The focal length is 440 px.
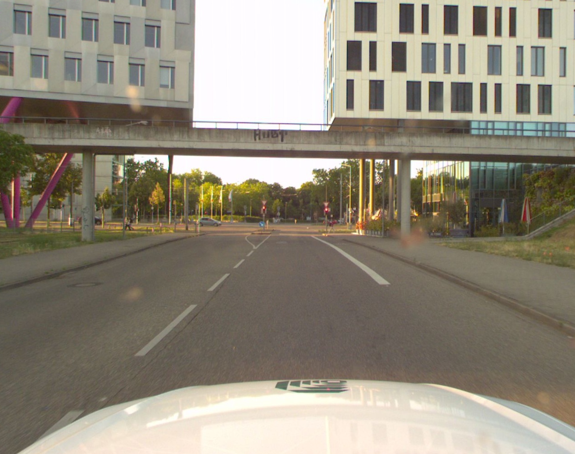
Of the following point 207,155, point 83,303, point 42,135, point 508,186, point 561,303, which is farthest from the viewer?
point 508,186

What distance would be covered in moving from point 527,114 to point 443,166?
947cm

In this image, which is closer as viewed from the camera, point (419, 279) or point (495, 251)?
point (419, 279)

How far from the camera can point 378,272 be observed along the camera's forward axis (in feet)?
38.2

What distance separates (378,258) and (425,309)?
9109 millimetres

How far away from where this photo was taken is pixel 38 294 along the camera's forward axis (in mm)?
9496

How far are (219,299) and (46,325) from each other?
2.75m

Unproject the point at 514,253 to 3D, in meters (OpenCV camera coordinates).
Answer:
(7.81, 0.91, 14.68)

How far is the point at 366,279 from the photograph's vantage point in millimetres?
10398

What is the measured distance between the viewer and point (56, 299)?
8716 mm

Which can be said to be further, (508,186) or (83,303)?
(508,186)

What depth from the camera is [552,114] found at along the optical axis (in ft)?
126

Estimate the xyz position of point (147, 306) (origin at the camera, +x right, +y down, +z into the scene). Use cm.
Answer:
(-242, 136, 776)

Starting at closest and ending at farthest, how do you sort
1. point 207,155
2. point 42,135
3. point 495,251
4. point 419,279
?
point 419,279
point 495,251
point 42,135
point 207,155

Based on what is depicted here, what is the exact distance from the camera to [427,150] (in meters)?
27.0

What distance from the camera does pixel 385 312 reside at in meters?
6.78

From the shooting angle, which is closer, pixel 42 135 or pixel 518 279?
pixel 518 279

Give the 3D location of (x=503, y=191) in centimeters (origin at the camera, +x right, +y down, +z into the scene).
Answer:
(1950, -318, 3850)

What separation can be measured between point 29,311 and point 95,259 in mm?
9176

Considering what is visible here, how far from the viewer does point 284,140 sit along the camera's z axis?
27.0 m

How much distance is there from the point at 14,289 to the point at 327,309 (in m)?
7.56

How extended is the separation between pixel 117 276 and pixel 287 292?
18.6 feet

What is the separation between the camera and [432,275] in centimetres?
1090
